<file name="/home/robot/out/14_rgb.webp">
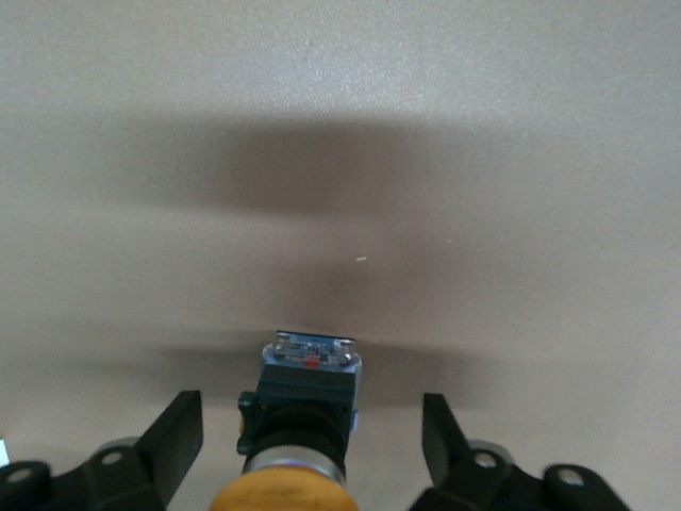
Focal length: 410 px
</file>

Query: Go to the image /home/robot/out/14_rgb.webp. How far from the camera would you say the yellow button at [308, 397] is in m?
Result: 0.131 m, roughly.
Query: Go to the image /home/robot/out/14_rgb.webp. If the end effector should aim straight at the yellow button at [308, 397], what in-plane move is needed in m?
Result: Move 0.001 m left and 0.019 m up to align with the yellow button at [308, 397].
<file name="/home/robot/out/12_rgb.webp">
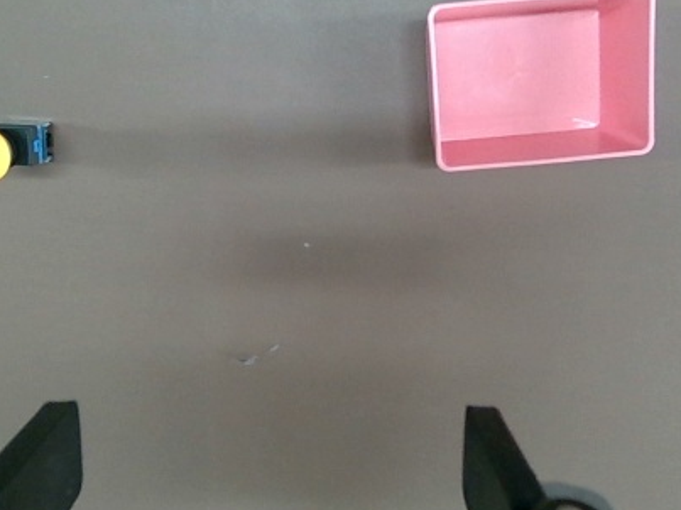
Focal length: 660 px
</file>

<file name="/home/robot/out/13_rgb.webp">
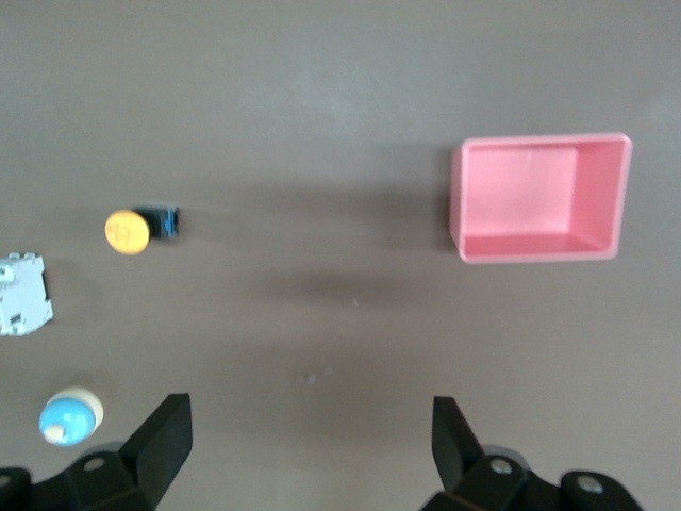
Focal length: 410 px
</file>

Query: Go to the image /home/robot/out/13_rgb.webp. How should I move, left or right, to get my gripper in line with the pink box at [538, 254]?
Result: I'd say right.
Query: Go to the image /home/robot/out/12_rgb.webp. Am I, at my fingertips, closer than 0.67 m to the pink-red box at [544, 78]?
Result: Yes
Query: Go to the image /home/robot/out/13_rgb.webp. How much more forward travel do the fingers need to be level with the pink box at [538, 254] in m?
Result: That'd be 0.229 m.
